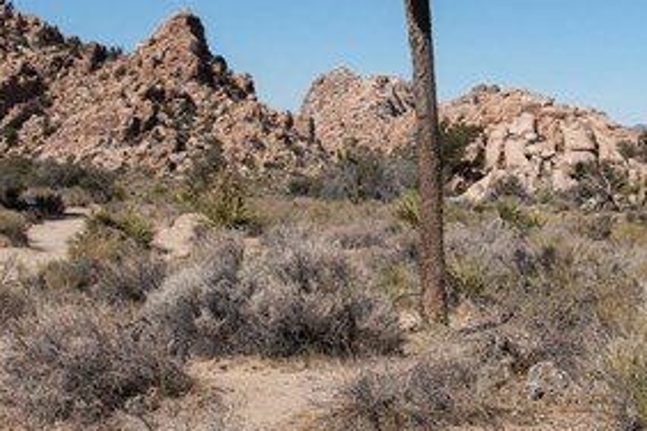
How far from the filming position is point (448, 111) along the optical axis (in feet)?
236

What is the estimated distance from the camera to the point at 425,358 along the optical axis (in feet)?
29.9

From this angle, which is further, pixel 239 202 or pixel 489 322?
pixel 239 202

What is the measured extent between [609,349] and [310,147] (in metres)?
69.4

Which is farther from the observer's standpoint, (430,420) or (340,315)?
(340,315)

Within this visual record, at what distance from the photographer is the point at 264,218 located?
1056 inches

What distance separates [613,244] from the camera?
2009 cm

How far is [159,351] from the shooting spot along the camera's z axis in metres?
9.67

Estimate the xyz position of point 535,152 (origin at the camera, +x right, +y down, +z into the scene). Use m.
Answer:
(11.52, -3.42, 50.91)

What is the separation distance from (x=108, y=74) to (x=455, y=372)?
74.4 metres

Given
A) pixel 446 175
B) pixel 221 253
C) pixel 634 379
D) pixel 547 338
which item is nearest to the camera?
pixel 634 379

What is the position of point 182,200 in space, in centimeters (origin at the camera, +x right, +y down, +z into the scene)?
(-491, -54, 3495)

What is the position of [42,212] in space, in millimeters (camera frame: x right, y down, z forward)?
(-10129, -139, 36697)

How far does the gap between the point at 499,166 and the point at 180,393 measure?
42.4m

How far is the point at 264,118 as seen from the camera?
77541mm

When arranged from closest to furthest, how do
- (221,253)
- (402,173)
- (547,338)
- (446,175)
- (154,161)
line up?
(547,338)
(221,253)
(402,173)
(446,175)
(154,161)

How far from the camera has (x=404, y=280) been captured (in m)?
15.4

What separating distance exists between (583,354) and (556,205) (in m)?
27.7

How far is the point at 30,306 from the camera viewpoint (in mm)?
14159

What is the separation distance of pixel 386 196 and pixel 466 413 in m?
30.0

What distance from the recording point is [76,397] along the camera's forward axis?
357 inches

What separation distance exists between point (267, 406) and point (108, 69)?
244ft

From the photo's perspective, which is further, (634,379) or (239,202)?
(239,202)
